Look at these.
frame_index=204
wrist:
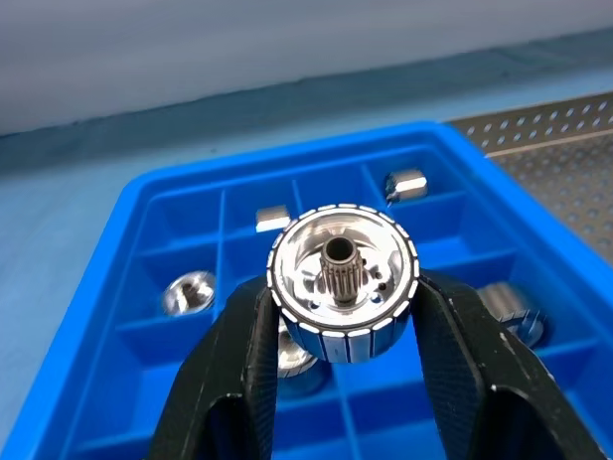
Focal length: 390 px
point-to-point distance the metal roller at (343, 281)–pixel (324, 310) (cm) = 0.9
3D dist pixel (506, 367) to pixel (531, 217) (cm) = 15.1
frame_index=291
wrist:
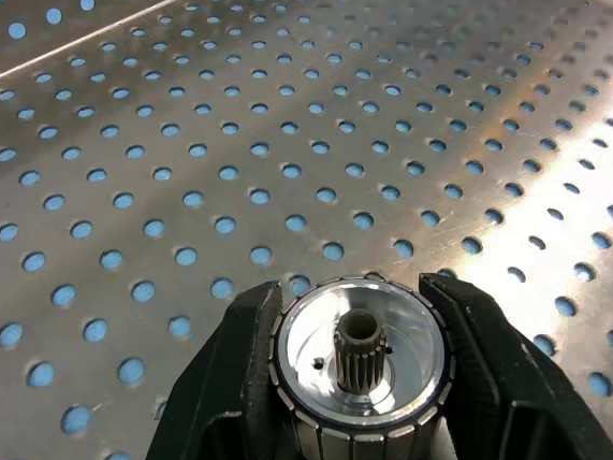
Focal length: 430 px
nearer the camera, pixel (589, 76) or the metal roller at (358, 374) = metal roller at (358, 374)
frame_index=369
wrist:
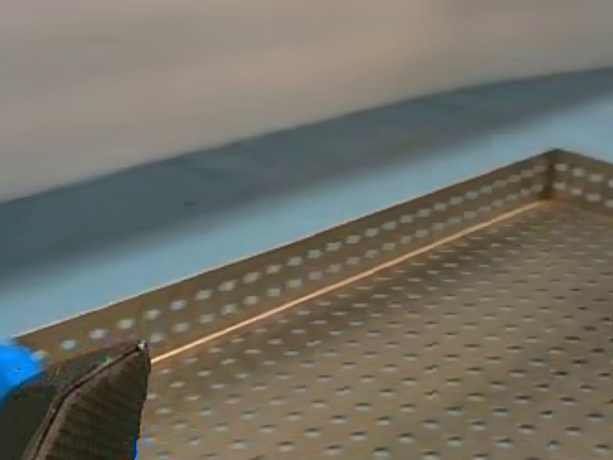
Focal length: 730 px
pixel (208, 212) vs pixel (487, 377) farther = pixel (208, 212)
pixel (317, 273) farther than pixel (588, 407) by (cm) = 12.8
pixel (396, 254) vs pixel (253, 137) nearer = pixel (396, 254)
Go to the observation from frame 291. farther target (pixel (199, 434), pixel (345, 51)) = pixel (345, 51)
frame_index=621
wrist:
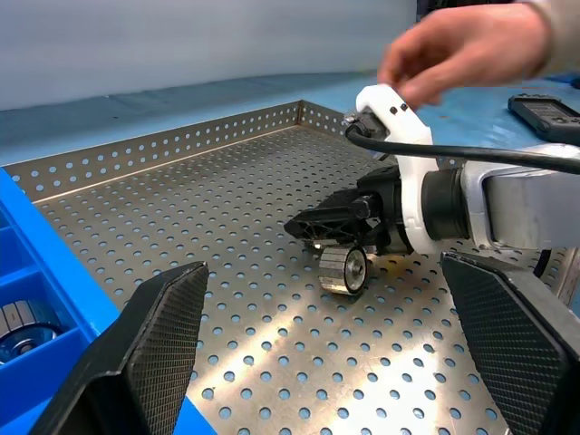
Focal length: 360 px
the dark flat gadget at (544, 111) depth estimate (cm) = 69.8
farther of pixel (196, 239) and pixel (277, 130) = pixel (277, 130)
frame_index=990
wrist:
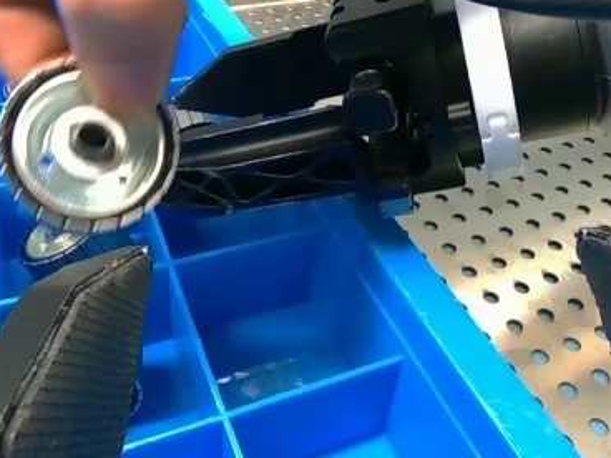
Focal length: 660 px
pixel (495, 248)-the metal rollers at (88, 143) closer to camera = metal rollers at (88, 143)
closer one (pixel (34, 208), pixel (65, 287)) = pixel (65, 287)
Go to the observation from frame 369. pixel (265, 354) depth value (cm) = 42.5
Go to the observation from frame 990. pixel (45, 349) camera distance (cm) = 7.1
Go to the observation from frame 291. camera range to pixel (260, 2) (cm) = 23.1
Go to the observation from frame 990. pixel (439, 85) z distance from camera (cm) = 15.9
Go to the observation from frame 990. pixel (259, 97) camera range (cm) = 20.3
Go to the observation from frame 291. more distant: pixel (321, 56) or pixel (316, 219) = pixel (321, 56)
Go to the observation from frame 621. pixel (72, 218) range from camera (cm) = 32.2
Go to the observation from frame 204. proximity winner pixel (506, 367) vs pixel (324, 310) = pixel (506, 367)
